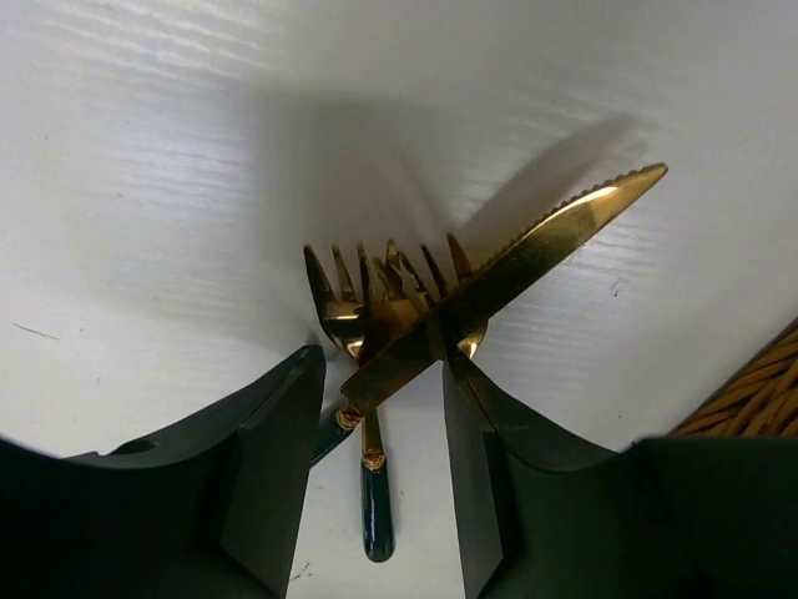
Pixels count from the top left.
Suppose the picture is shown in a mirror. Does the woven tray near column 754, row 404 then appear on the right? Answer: no
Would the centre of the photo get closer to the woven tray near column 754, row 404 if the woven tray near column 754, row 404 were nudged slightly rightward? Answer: no
